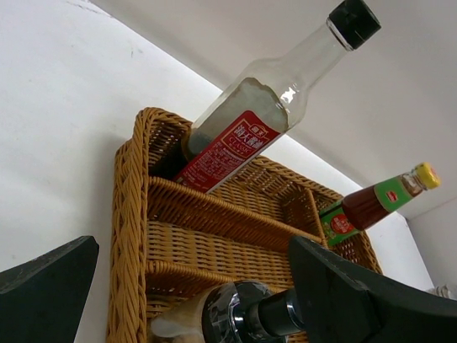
the wicker tray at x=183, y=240 left or right of hand ... Left
lateral correction for the black cap at x=353, y=18 ... Right
fingertips → the red label at x=247, y=135 ... 15.0 cm
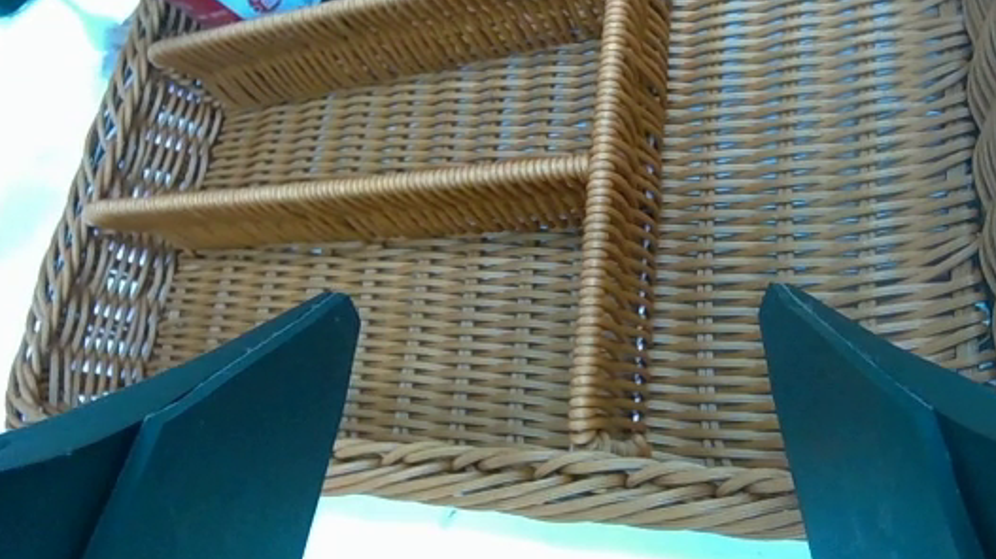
the tray at x=883, y=146 left or right of hand ... Right
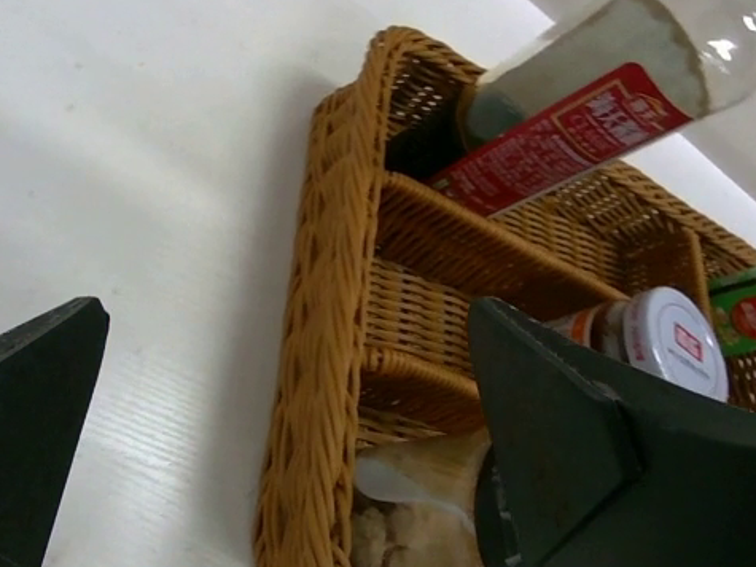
the red label at x=618, y=113 left or right of hand ... Right
